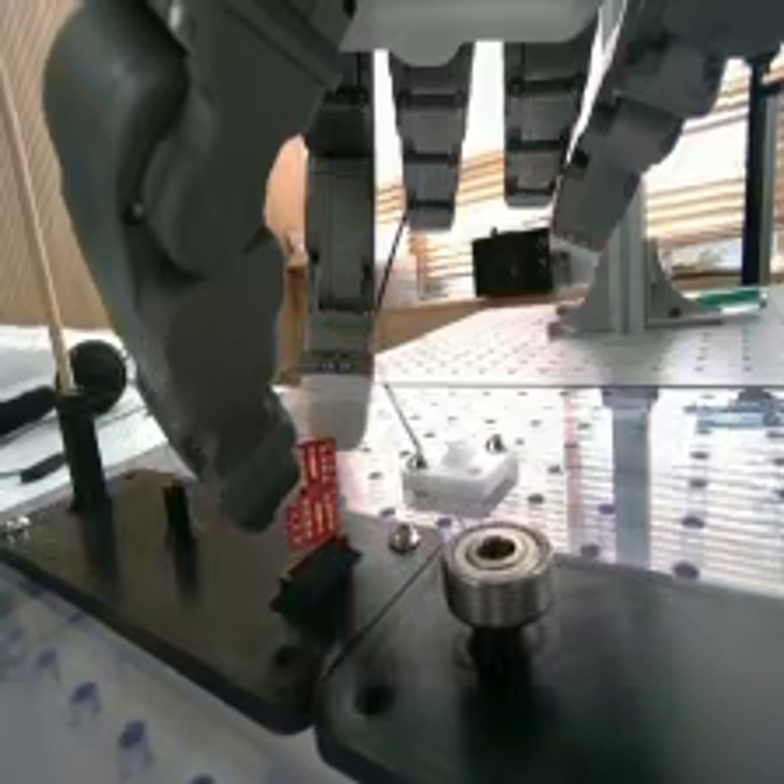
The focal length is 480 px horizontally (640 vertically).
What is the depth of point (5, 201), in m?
1.99
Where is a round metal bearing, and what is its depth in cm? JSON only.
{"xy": [495, 575], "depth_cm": 9.5}
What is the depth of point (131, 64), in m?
0.06
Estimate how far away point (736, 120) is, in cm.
205.8
